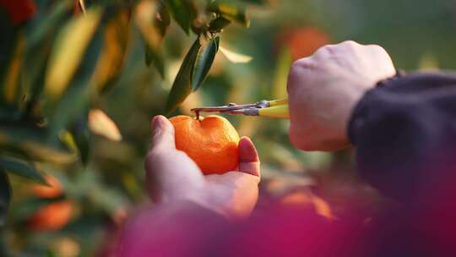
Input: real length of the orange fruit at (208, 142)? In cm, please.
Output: 7.2 centimeters
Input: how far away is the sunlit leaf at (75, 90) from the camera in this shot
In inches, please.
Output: 46.1 inches
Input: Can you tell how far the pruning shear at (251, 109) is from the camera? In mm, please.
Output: 1164 millimeters
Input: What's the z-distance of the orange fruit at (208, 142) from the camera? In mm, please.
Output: 1179 millimeters
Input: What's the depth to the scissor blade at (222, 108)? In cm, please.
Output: 118.5 centimeters
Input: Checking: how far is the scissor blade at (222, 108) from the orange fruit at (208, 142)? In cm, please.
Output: 3.4 centimeters
